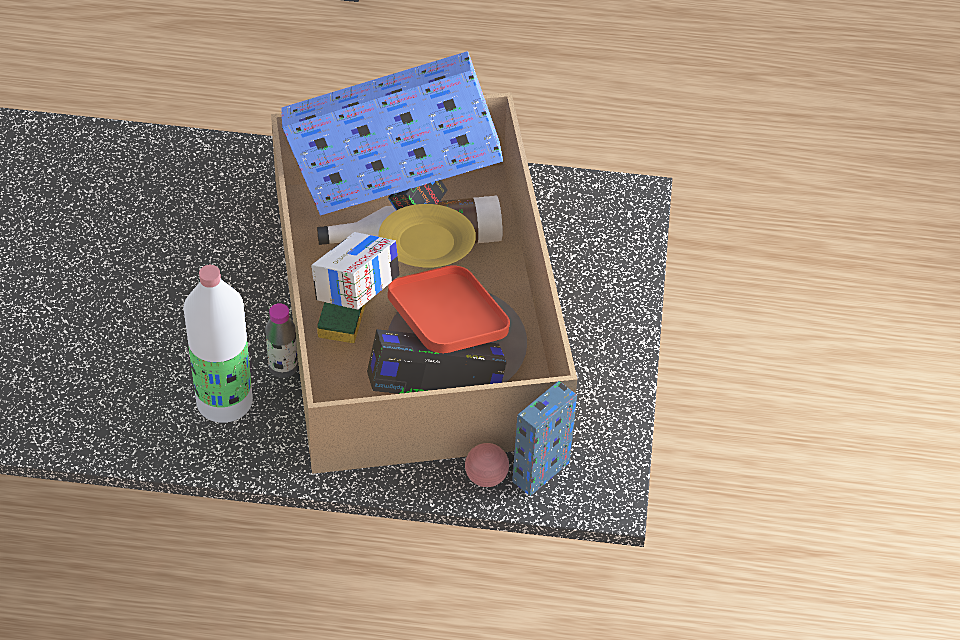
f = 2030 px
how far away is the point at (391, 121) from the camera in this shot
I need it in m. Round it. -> 3.2
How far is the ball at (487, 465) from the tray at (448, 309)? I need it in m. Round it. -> 0.3
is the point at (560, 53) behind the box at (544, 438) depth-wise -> Yes
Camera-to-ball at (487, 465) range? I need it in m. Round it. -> 3.0
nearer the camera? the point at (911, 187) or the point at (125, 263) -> point at (125, 263)
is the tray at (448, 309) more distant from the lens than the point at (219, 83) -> No
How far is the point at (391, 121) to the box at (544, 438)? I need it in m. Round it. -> 0.6
